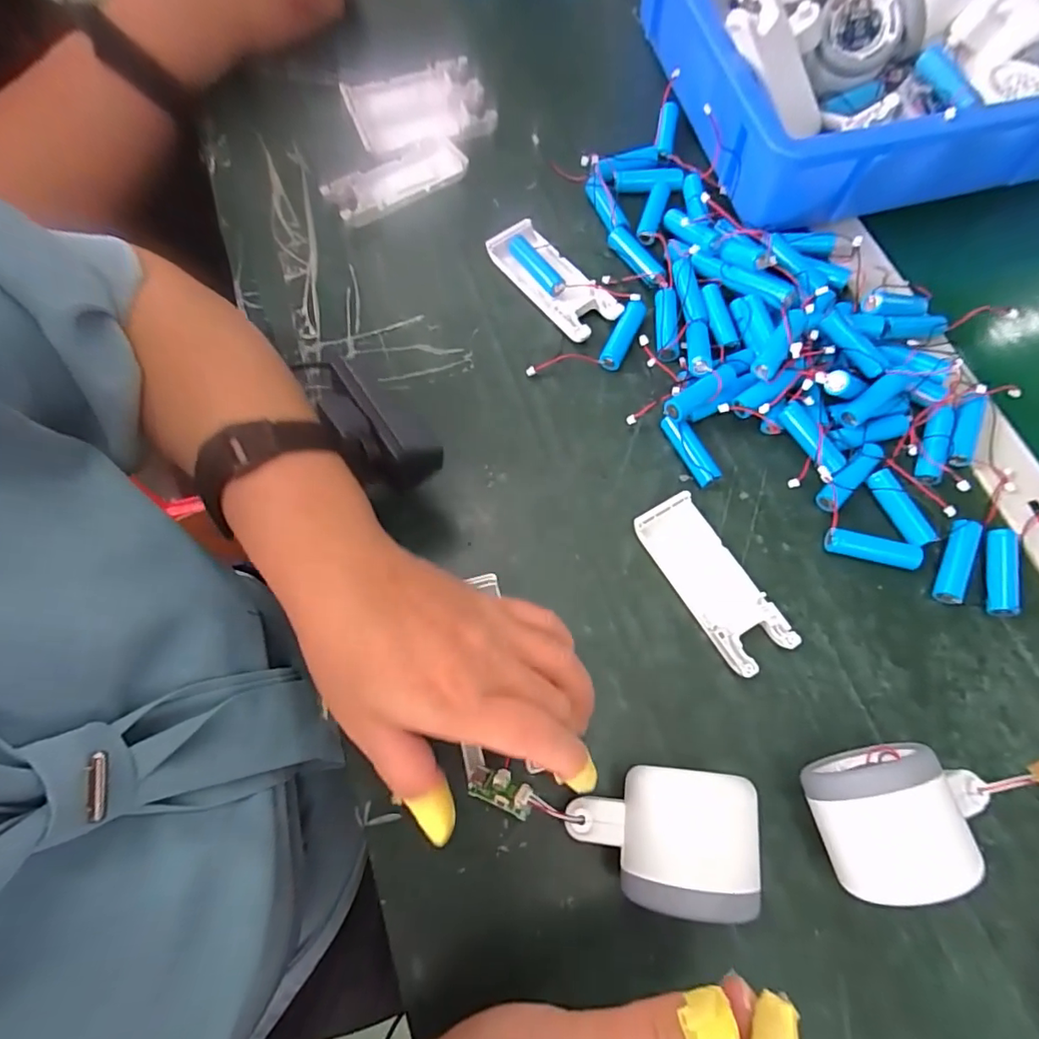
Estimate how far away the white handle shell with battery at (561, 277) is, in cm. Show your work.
Endpoints: (489, 239), (589, 338)
Real size ≈ 9.8 cm
Size in the image = √((589 - 489)² + (338 - 239)²) = 141 px
Focal length ≈ 540 px
Depth = focal length × real size / size in the image = 540 × 9.8 / 141 = 37.5 cm
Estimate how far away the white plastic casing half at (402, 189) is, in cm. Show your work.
Endpoints: (335, 207), (464, 153)
Real size ≈ 10.5 cm
Size in the image = √((464 - 335)² + (207 - 153)²) = 140 px
Depth = focal length × real size / size in the image = 540 × 10.5 / 140 = 40.5 cm
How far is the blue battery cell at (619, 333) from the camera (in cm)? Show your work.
Endpoints: (641, 299), (605, 369)
Real size ≈ 5.3 cm
Size in the image = √((641 - 605)² + (369 - 299)²) = 79 px
Depth = focal length × real size / size in the image = 540 × 5.3 / 79 = 36.2 cm
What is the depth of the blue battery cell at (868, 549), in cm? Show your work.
Endpoints: (824, 538), (924, 560)
Real size ≈ 6.0 cm
Size in the image = √((924 - 824)² + (560 - 538)²) = 102 px
Depth = focal length × real size / size in the image = 540 × 6.0 / 102 = 31.8 cm
